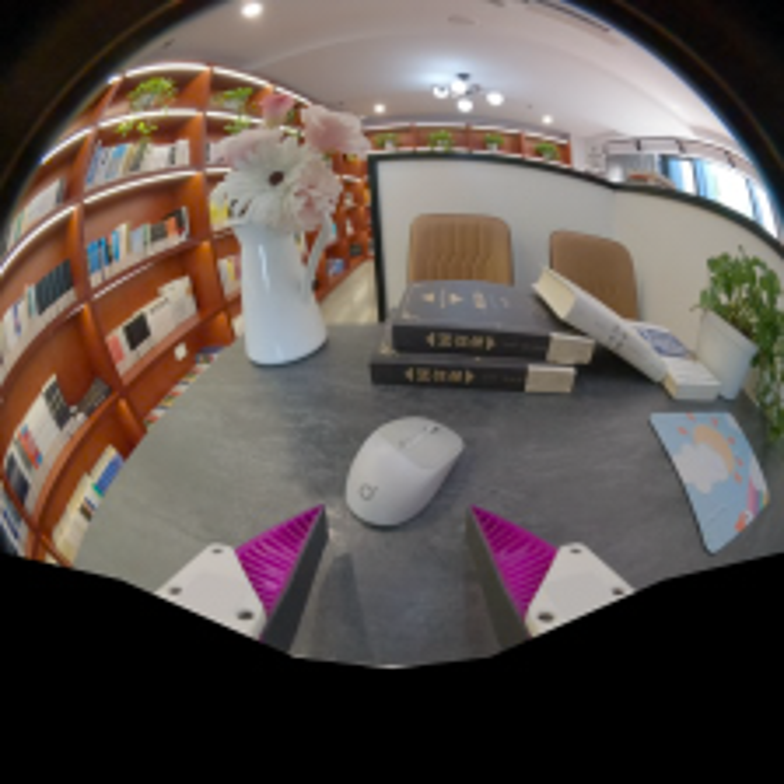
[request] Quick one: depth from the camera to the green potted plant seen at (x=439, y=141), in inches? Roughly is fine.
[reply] 124 inches
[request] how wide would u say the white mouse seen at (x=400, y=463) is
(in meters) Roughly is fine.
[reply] 0.06 meters
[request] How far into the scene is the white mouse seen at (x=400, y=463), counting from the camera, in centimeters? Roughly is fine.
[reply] 21 centimeters
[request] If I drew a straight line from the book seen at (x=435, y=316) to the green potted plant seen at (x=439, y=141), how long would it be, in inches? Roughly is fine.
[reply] 176 inches
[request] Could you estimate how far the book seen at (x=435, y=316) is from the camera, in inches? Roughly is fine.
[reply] 13 inches
